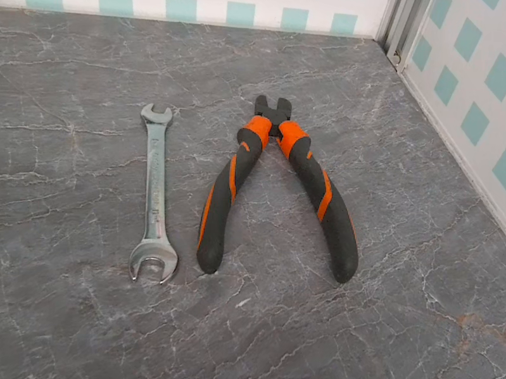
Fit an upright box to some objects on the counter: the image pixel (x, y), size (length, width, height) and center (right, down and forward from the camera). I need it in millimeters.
1. orange and black pliers: [267, 123], [135, 86, 21], [14, -4, 275] mm

